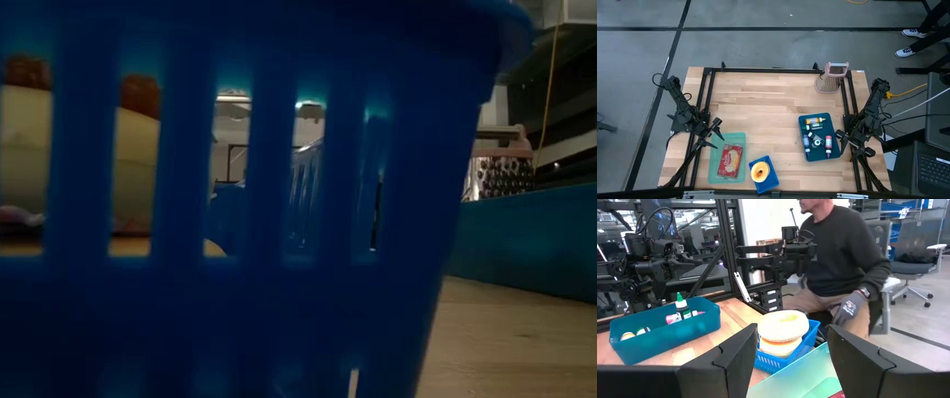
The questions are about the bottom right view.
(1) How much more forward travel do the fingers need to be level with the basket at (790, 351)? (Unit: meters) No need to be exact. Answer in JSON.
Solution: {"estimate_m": 0.18}
